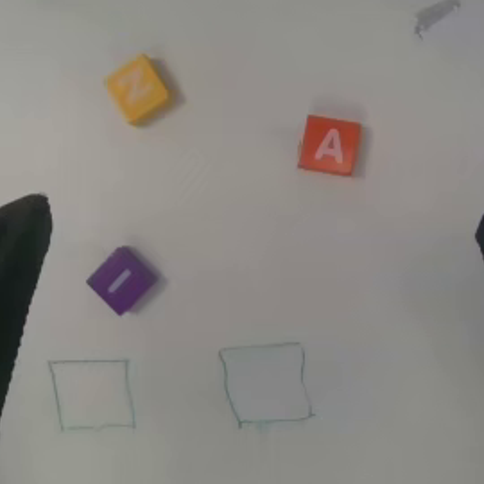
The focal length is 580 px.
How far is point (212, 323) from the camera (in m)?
0.355
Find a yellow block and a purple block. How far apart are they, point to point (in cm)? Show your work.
Yellow block: at (137, 88), depth ≈ 33.4 cm
Purple block: at (121, 282), depth ≈ 34.5 cm
Gap in the image plane ≈ 11.2 cm
Depth gap = 34.5 − 33.4 = 1.1 cm
Straight-line distance = √(gap in the image plane² + depth gap²) = √(11.2² + 1.1²) = 11.3 cm
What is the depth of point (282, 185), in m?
0.343
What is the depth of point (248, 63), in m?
0.340
